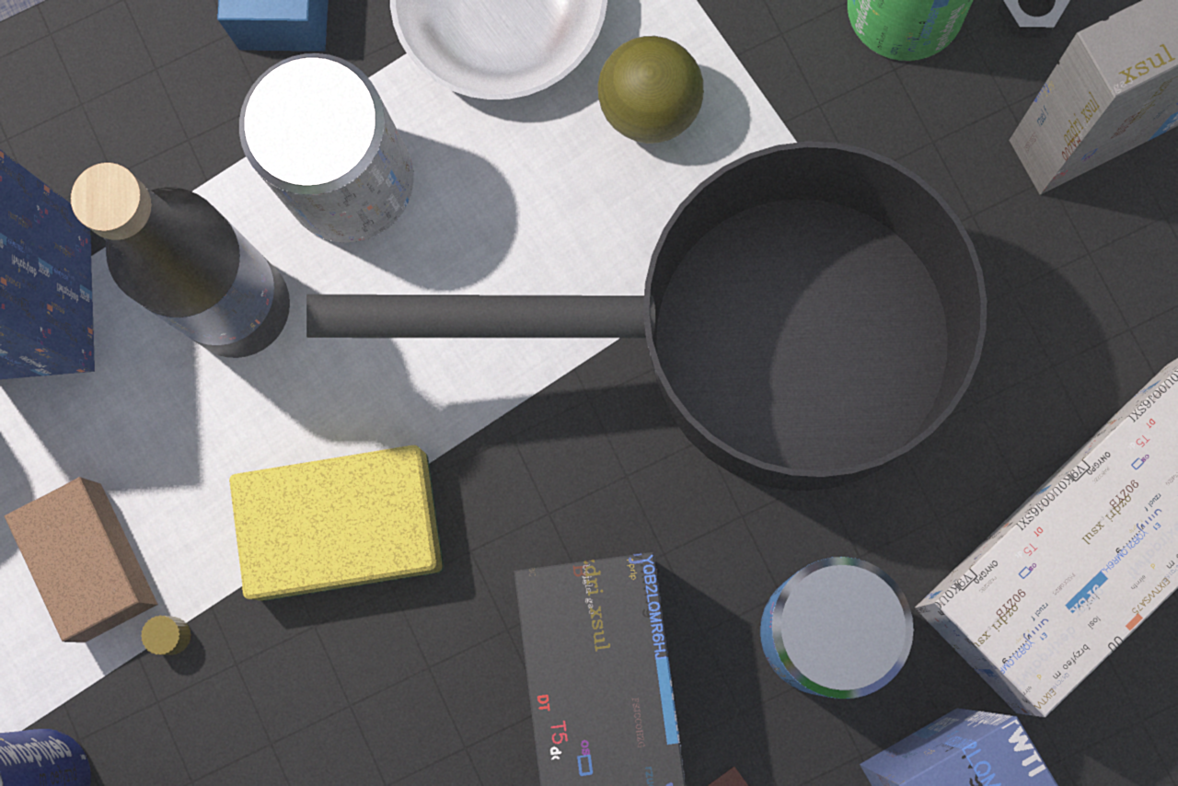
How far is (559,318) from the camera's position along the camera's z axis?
0.874m

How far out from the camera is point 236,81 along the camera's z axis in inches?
39.71

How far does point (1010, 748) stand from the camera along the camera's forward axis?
76.8 centimetres

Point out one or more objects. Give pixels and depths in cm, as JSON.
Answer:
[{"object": "pot", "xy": [767, 315], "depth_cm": 96.8}, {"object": "sponge", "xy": [336, 523], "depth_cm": 93.1}]

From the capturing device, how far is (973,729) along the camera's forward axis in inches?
31.95

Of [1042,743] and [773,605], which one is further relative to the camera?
[1042,743]

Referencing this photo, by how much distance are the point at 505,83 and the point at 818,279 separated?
0.206m

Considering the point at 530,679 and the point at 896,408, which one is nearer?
the point at 530,679

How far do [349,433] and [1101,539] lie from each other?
1.319ft

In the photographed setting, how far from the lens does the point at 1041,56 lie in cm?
98.8

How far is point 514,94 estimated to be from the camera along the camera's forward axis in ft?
3.179

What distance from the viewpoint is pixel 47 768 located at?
34.90 inches

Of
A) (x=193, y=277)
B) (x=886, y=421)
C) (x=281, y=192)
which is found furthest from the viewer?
(x=886, y=421)

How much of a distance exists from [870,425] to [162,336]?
15.58 inches

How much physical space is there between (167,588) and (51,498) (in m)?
0.080

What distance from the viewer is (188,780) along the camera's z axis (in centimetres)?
94.9

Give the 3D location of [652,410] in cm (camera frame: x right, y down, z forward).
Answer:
(3.5, 0.9, 96.8)

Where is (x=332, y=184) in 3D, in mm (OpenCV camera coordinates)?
(-128, -104, 884)
